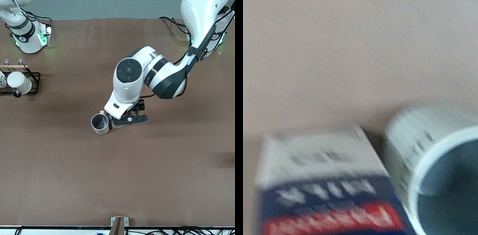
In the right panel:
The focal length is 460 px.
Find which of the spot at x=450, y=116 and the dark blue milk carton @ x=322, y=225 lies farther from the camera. spot at x=450, y=116
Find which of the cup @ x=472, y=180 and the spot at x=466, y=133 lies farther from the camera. cup @ x=472, y=180
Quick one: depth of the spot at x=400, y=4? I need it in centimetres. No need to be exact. 34
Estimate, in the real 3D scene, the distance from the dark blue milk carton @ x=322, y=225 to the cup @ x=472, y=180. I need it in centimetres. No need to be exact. 16
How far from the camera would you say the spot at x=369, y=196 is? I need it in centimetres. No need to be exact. 25
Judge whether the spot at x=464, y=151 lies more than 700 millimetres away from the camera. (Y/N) N
